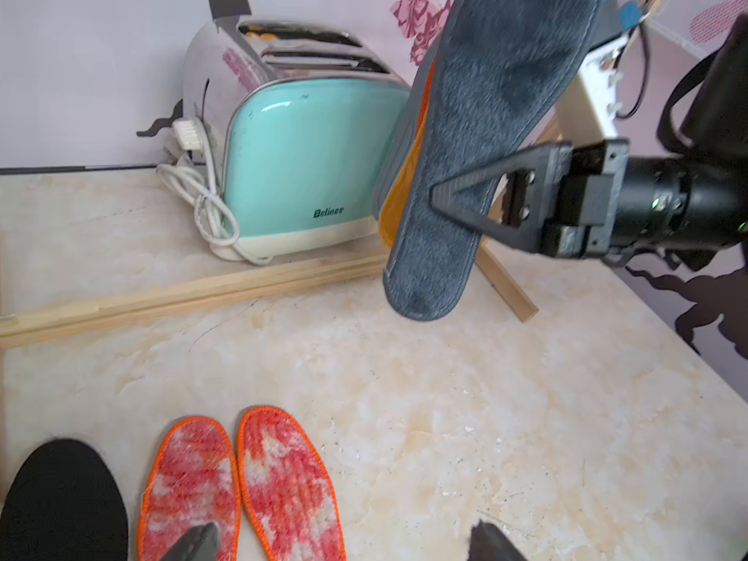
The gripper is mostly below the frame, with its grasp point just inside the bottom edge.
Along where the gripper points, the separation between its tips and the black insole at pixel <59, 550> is 11 cm.
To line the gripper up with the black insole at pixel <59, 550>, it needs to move 19 cm to the left.
